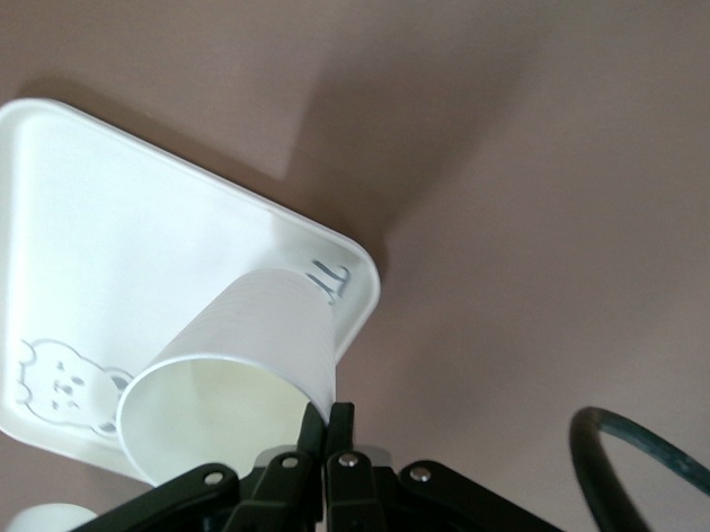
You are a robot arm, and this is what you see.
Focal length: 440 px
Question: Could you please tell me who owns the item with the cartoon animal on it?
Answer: I can't tell from the photo.

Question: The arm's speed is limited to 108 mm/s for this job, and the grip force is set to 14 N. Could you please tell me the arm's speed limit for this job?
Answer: 108 mm/s

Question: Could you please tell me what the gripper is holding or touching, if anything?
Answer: The gripper appears to be gripping the rim of a white cup.

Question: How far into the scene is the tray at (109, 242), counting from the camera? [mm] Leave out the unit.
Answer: 265

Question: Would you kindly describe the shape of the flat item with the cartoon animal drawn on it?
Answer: It is rectangular with rounded corners.

